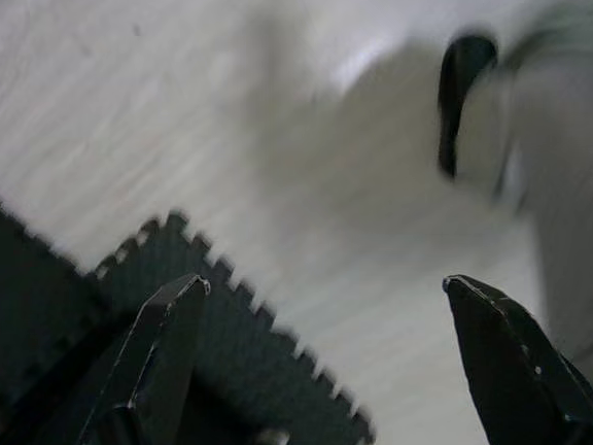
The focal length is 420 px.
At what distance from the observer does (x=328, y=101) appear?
54.7 cm

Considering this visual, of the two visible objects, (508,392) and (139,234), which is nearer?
(508,392)

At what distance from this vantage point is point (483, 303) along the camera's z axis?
0.094 metres

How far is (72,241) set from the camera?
673 millimetres

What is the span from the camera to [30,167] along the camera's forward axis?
636 millimetres

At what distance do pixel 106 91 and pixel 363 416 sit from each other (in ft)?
2.194

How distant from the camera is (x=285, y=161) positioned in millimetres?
580

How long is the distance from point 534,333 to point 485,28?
0.516m

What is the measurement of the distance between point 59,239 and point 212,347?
30.8cm

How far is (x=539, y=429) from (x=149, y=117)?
59.9cm

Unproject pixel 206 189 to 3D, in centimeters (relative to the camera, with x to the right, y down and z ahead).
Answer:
(-13.2, -4.9, 61.1)

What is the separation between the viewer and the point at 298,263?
63.1cm

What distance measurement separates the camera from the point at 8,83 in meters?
0.599

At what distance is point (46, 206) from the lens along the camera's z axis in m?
0.659

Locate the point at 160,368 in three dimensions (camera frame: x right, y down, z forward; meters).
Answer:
(-0.025, 0.027, 0.077)

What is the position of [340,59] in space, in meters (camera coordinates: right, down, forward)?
(0.056, -0.211, 0.535)

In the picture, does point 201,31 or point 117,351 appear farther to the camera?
point 201,31

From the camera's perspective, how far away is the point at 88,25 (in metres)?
0.554

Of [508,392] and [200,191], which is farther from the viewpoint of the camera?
[200,191]

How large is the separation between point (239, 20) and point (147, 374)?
1.797 feet

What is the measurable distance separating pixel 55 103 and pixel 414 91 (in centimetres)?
50.0
